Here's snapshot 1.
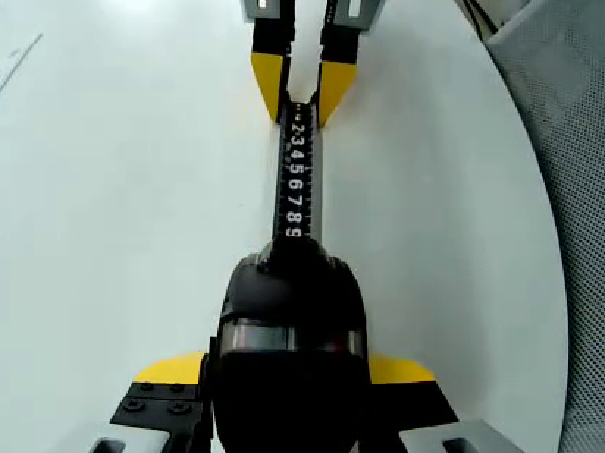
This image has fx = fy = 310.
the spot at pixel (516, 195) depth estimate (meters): 0.194
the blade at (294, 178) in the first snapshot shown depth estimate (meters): 0.176
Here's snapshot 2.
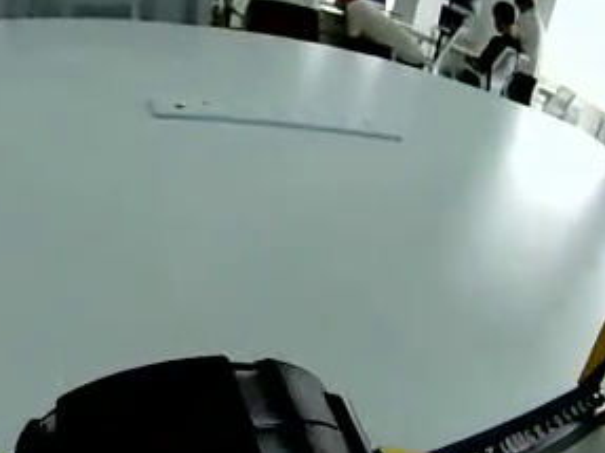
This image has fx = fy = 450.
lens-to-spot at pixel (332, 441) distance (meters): 0.079
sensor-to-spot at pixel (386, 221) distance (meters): 0.335
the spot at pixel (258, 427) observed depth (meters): 0.073
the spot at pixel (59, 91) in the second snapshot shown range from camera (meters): 0.395
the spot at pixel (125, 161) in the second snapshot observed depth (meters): 0.306
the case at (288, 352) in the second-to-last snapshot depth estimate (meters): 0.071
